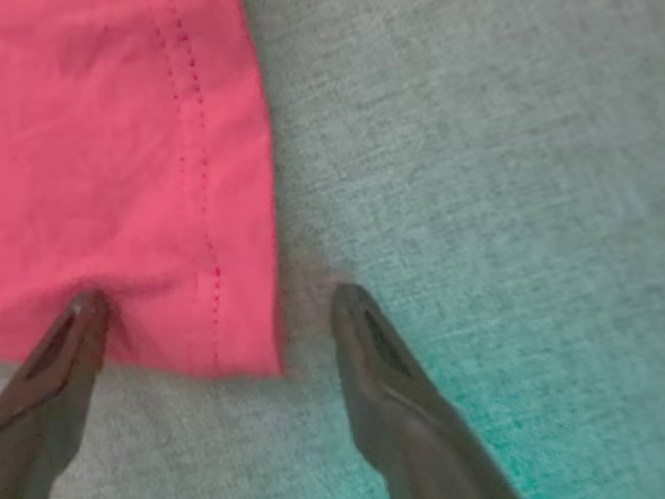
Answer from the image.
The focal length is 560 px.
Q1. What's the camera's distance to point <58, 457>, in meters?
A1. 0.075 meters.

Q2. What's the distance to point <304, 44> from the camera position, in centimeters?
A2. 10.8 centimeters.

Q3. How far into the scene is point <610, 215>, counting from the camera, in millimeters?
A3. 103 millimeters.

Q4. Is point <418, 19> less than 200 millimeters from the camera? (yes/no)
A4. Yes.

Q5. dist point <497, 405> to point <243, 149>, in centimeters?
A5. 6.3 centimeters.

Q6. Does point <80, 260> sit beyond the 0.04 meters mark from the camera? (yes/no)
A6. Yes.

